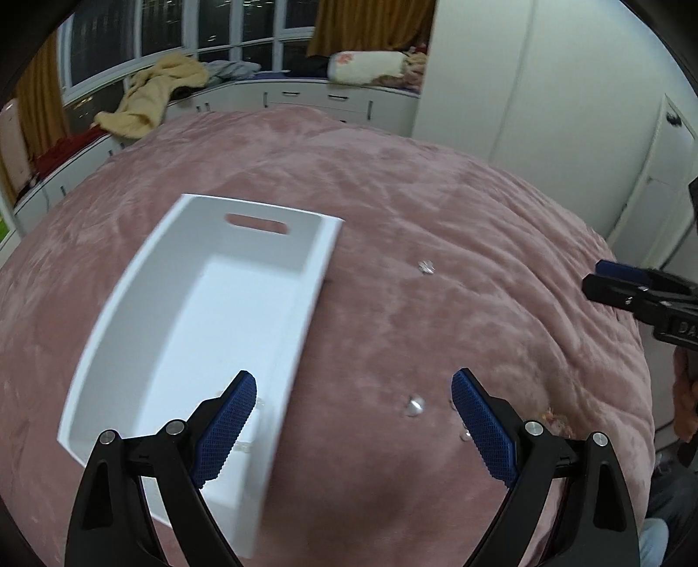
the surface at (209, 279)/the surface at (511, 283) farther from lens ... the surface at (511, 283)
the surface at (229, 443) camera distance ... 8.0 cm
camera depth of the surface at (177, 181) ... 37.7 cm
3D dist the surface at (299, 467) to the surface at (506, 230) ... 47.6 cm
